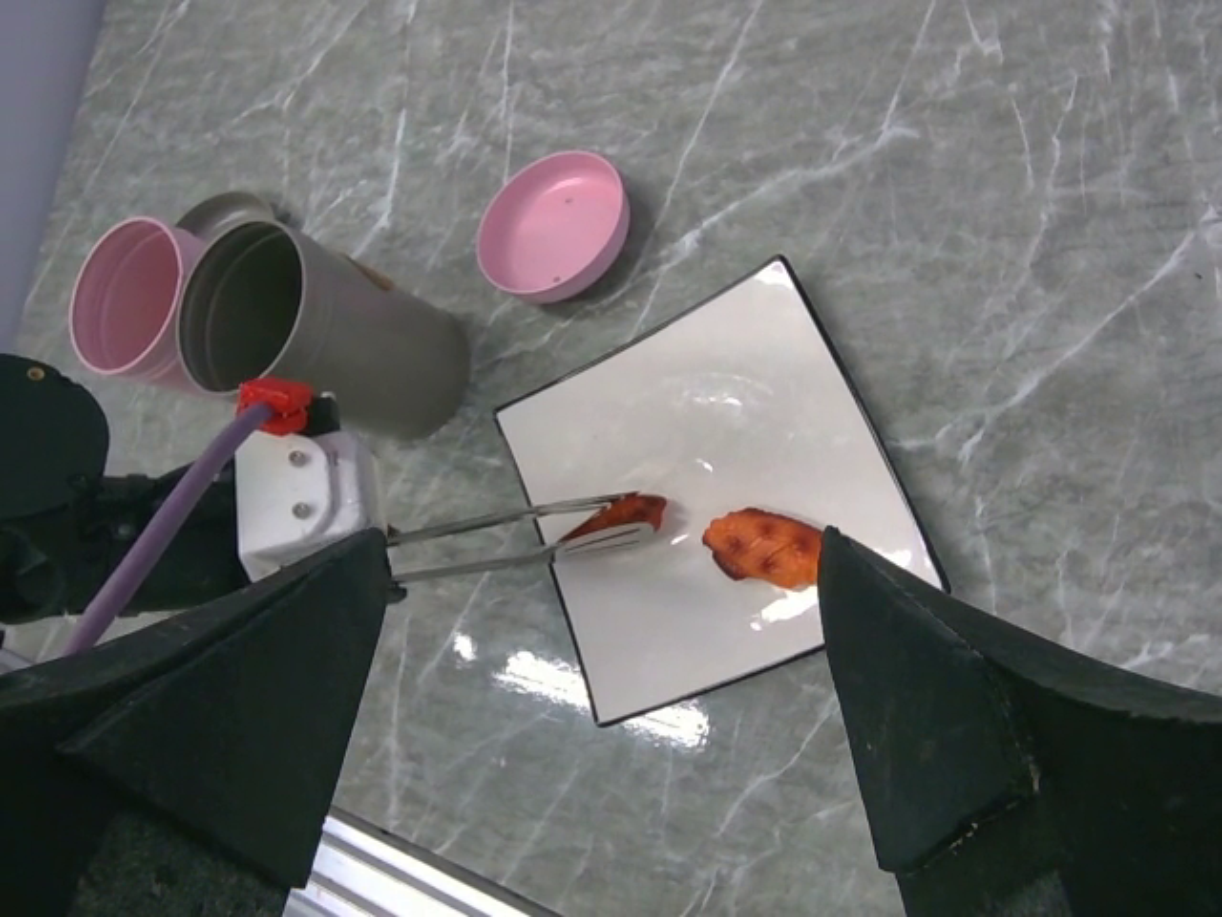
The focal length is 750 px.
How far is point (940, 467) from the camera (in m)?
0.414
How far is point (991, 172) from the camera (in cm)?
42.6
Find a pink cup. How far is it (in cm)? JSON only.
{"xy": [134, 276], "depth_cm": 51.6}
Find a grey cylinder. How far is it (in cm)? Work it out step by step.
Position in the image: (281, 306)
Endpoints: (183, 294), (468, 358)
Size in pixels = √((468 - 183)² + (358 - 294)²) = 292 px
True size ≈ 18.1 cm
Depth = focal length · true size / size in pixels = 750 · 18.1 / 292 = 46.5 cm
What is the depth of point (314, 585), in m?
0.115
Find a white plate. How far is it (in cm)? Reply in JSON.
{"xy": [728, 411], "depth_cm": 45.2}
